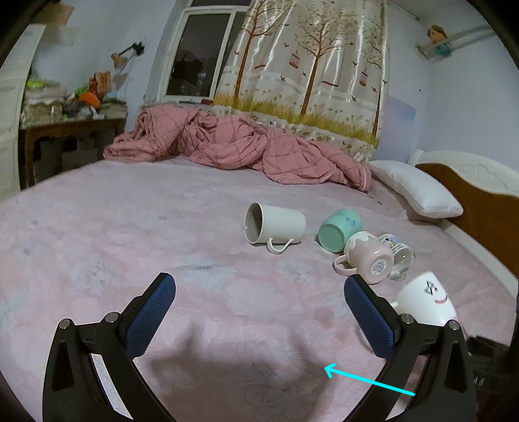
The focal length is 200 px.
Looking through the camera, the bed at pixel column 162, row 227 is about 37 centimeters away.
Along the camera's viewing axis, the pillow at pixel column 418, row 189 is 75 centimeters out.
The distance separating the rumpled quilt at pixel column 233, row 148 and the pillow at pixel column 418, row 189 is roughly 95 centimeters.
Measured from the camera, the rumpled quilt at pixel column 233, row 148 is 93 centimeters away.
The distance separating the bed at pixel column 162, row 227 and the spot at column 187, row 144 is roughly 76 centimeters.
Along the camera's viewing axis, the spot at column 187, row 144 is 98 centimeters out.
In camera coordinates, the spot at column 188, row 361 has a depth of 15 centimeters.
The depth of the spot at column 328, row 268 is 37 centimeters.
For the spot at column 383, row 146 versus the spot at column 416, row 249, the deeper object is the spot at column 383, row 146.
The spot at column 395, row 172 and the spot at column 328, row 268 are 93 centimeters apart.
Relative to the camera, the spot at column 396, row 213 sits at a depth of 88 centimeters.
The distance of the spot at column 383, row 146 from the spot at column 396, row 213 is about 67 centimeters.
